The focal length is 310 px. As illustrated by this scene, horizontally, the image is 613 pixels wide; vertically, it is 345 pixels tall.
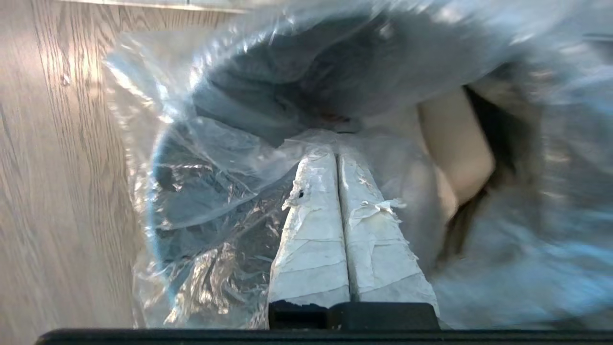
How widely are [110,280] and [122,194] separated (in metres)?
0.233

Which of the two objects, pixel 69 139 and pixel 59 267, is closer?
pixel 69 139

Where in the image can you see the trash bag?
[215, 181]

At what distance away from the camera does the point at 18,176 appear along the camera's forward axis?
0.652m

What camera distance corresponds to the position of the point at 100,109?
52.9 cm

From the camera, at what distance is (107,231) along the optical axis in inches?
24.61

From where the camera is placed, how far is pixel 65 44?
0.509 meters

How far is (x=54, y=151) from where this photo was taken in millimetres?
596

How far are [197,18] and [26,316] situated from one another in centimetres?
95.5

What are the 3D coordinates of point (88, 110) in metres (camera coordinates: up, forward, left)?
(0.112, 0.539, 0.385)

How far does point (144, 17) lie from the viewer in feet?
1.482

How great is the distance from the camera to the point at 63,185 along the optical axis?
62.0 centimetres

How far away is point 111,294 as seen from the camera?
2.253 feet

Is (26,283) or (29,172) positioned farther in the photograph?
(26,283)

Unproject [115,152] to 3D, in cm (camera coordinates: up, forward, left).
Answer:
(3.9, 55.1, 34.4)

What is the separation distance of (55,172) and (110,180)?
0.144 metres

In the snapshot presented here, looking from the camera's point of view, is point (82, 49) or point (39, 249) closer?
point (82, 49)

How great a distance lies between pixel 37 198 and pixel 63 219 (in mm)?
74
